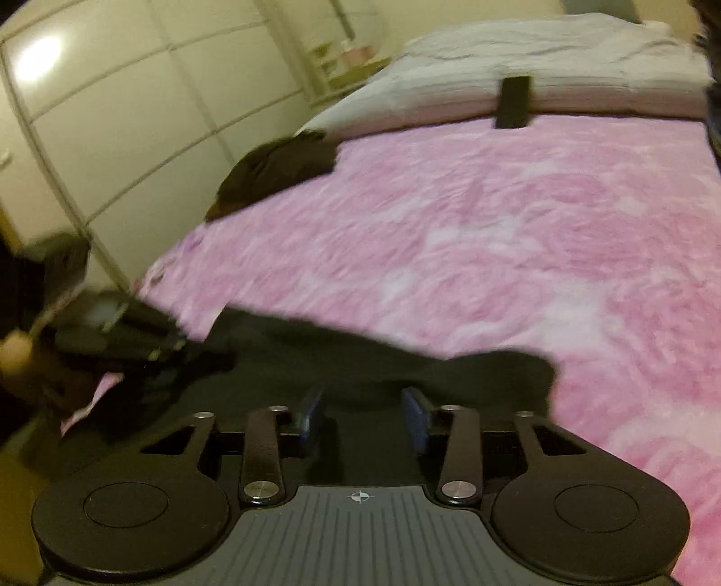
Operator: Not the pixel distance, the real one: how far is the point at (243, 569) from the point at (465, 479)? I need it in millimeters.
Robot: 45
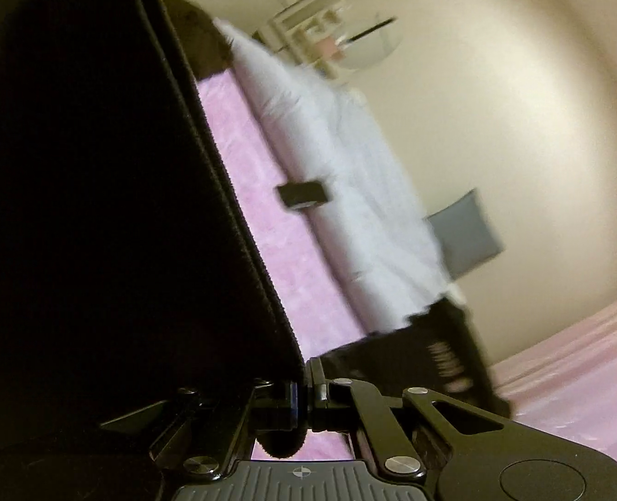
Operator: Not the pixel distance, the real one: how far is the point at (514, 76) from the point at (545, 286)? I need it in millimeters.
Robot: 1315
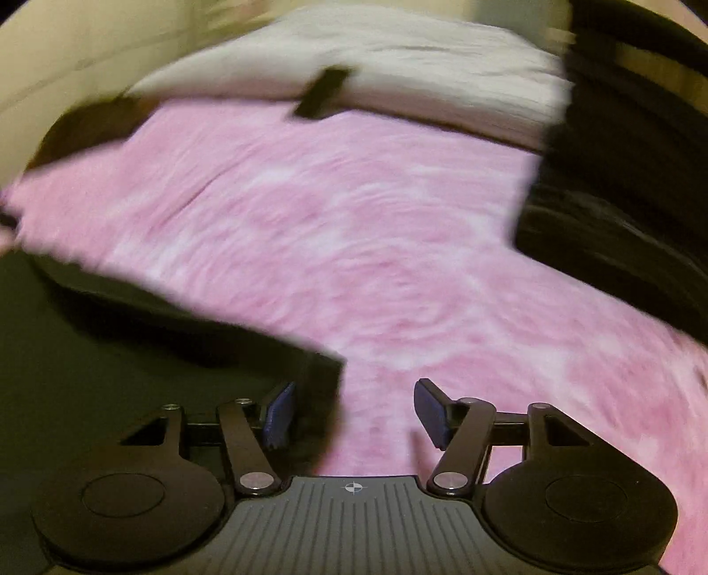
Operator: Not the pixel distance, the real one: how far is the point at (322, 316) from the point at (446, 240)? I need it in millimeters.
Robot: 160
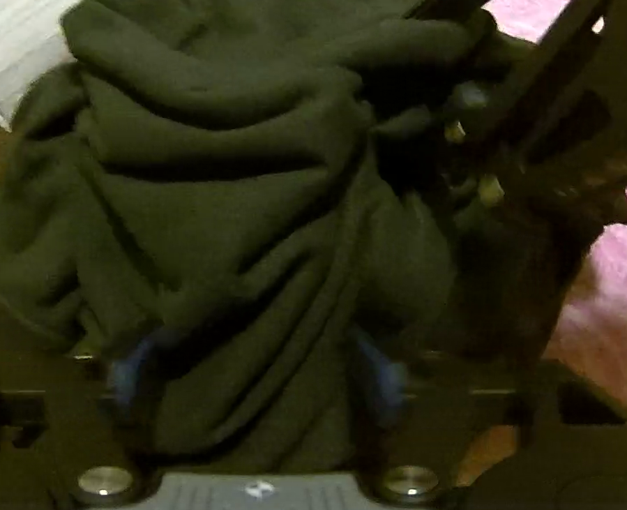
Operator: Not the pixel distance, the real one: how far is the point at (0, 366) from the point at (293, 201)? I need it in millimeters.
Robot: 81
